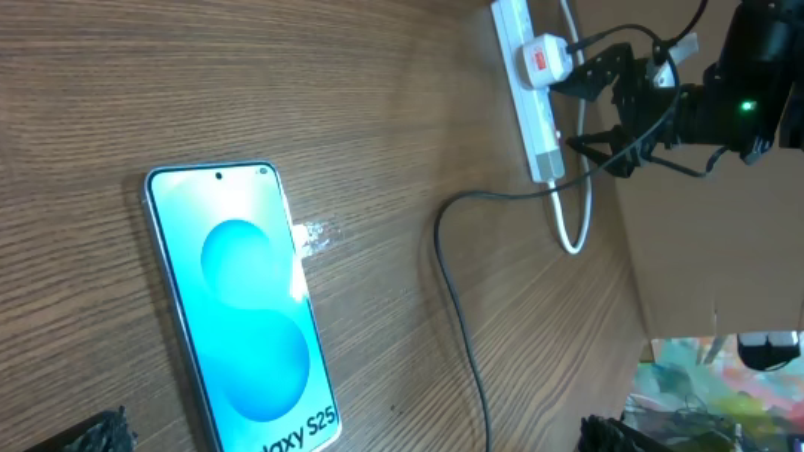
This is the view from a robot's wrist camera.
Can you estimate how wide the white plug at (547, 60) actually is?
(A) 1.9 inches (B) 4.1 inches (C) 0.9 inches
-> A
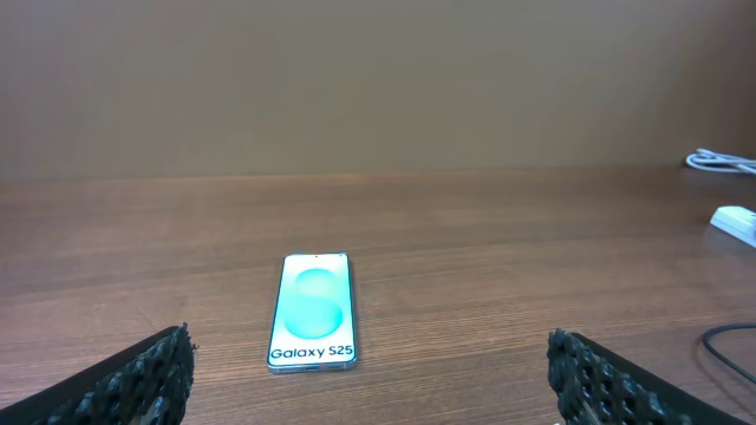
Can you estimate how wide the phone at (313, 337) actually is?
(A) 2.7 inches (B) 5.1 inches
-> A
